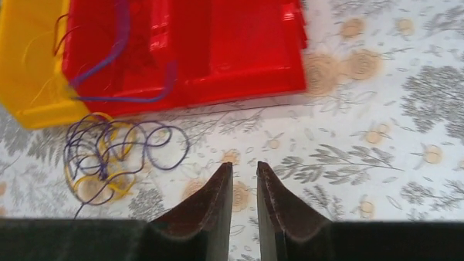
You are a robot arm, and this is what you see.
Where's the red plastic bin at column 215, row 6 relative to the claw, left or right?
left
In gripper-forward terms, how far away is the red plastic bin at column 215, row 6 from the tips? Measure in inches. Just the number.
9.9
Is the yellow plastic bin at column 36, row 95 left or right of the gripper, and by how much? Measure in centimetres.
27.5 left
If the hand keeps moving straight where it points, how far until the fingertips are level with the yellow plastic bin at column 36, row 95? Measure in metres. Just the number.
0.206
